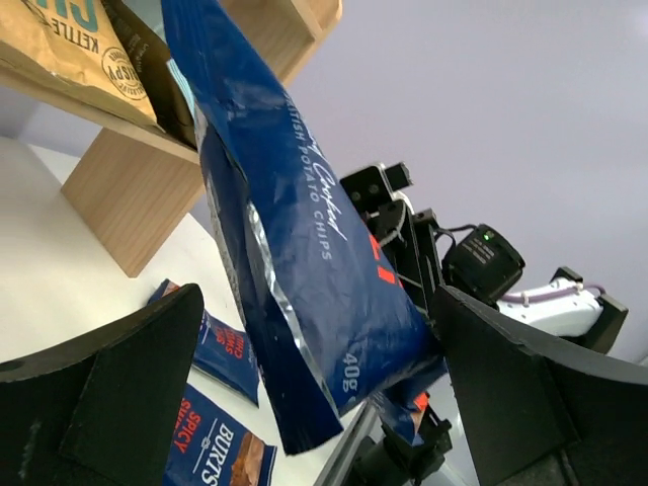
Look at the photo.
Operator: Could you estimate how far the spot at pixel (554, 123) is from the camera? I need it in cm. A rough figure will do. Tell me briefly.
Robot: The depth of the spot at pixel (554, 123) is 78cm.
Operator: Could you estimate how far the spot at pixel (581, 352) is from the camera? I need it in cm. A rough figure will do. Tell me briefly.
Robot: The depth of the spot at pixel (581, 352) is 9cm.
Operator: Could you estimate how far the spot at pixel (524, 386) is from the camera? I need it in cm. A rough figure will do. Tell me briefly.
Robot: The depth of the spot at pixel (524, 386) is 9cm.
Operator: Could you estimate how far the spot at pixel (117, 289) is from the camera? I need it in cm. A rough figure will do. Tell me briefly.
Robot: The depth of the spot at pixel (117, 289) is 53cm.
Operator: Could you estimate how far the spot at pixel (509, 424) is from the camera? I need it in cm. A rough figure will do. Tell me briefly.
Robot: The depth of the spot at pixel (509, 424) is 9cm.
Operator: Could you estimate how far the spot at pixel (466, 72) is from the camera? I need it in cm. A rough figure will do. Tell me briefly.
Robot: The depth of the spot at pixel (466, 72) is 83cm.
